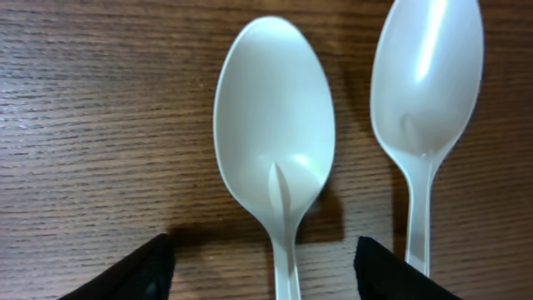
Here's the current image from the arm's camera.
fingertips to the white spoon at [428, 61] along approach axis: 0.8 inches
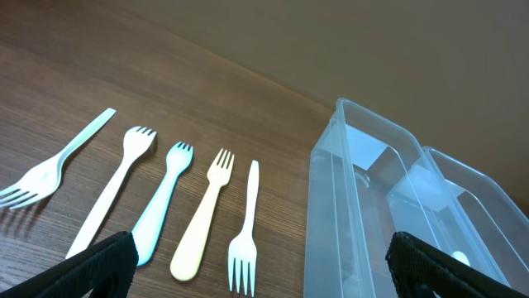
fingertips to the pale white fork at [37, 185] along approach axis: 4.3 inches
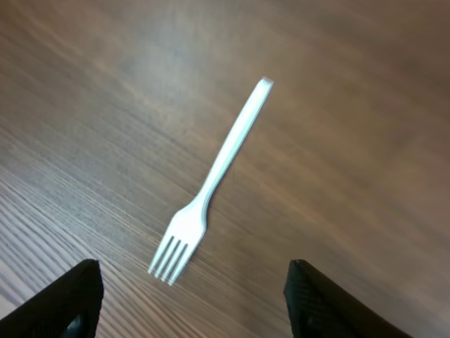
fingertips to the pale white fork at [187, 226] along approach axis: 5.3 inches
